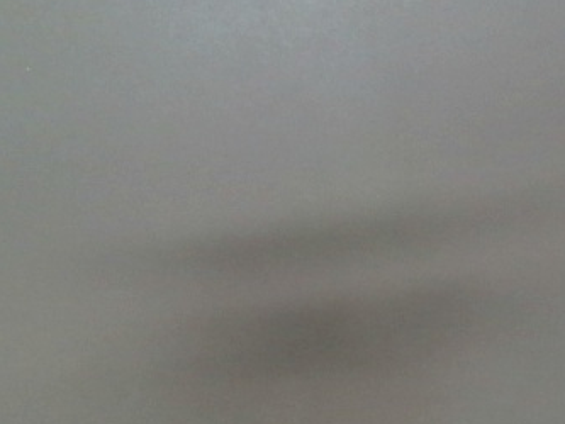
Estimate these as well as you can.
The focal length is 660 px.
1. What depth would a depth sensor at the camera report for the spot at pixel 255,346? Use inches.
22.2 in.
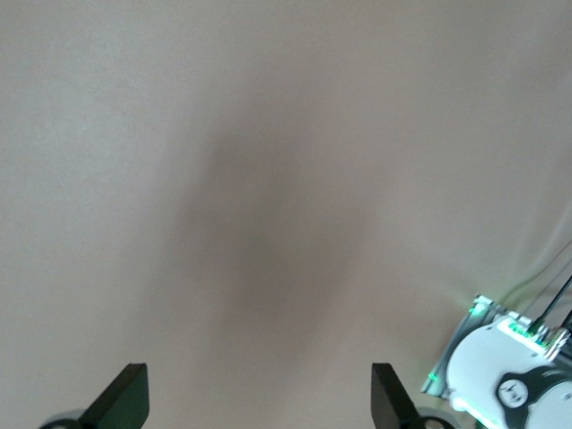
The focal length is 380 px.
2. What depth would a depth sensor at the camera report for the spot at pixel 536,347? Use inches.
23.2 in.
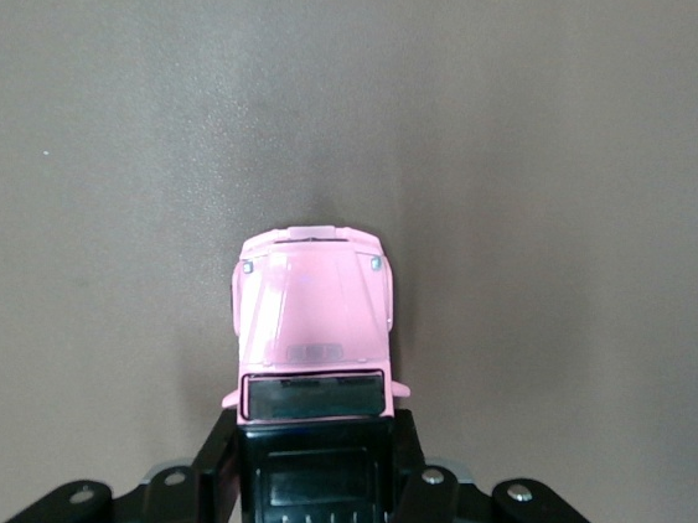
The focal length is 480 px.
3. What depth would a depth sensor at the camera report for the spot at pixel 489,350? Use inches.
6.9 in.
